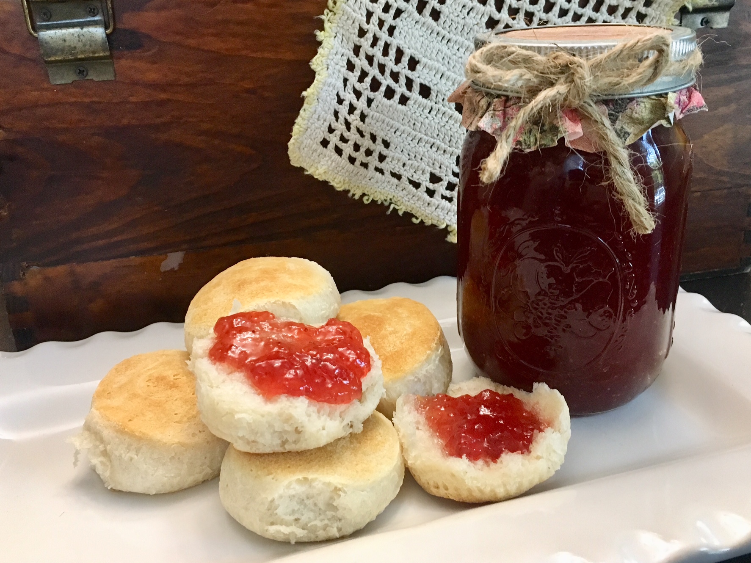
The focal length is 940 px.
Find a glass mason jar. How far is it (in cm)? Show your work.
Pixel: (570, 268)
Endpoints: (572, 412), (581, 151)
Size in the image = sqrt((581 - 572)^2 + (412 - 151)^2) = 261 px
Physical size: about 9.1 cm
Depth = focal length * physical size / size in the image = 940 * 9.1 / 261 = 32.8 cm
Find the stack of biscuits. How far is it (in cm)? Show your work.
Pixel: (294, 433)
Endpoints: (92, 407), (564, 426)
Size in the image = sqrt((564 - 92)^2 + (426 - 407)^2) = 472 px
Physical size: about 15.9 cm
Depth = focal length * physical size / size in the image = 940 * 15.9 / 472 = 31.7 cm
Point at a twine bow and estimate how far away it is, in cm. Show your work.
Pixel: (578, 95)
Endpoints: (465, 72), (695, 70)
Size in the image = sqrt((695 - 465)^2 + (72 - 70)^2) = 230 px
Physical size: about 7.2 cm
Depth = focal length * physical size / size in the image = 940 * 7.2 / 230 = 29.4 cm
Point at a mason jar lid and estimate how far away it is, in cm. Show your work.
Pixel: (597, 46)
Endpoints: (478, 35), (688, 56)
Size in the image = sqrt((688 - 478)^2 + (56 - 35)^2) = 211 px
Physical size: about 6.9 cm
Depth = focal length * physical size / size in the image = 940 * 6.9 / 211 = 30.7 cm
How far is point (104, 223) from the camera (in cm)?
40.9
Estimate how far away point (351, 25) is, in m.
0.392
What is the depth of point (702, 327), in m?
0.399
